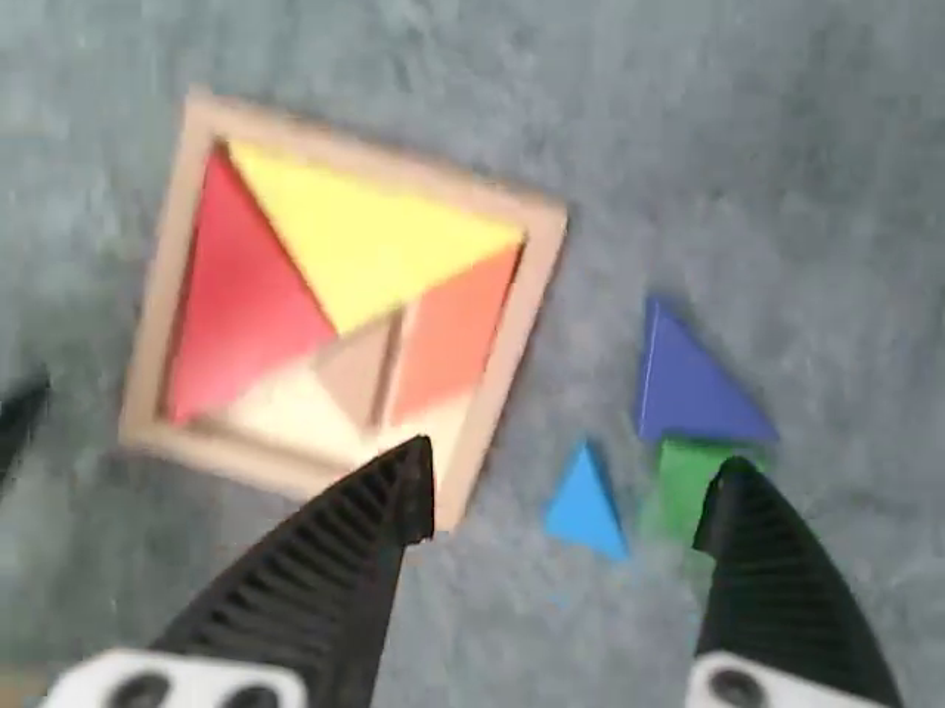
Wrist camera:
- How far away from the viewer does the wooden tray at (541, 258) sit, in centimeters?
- 21.1cm
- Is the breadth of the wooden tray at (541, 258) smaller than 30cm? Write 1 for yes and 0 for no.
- 1
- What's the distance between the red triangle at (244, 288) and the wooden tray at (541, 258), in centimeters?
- 9.8cm
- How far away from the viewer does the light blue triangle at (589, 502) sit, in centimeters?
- 23.1cm
